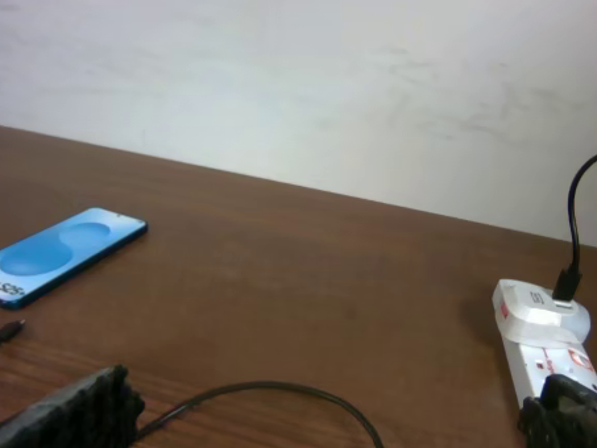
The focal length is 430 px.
Where is the phone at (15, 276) left-right relative to the gripper fingers, and how far? Use a full sentence.
=> Laterally, the phone lies away from the gripper tips by 270 mm left.
From the camera, how far is the phone? Tell me briefly.
=> Measured from the camera, the phone is 353 mm away.
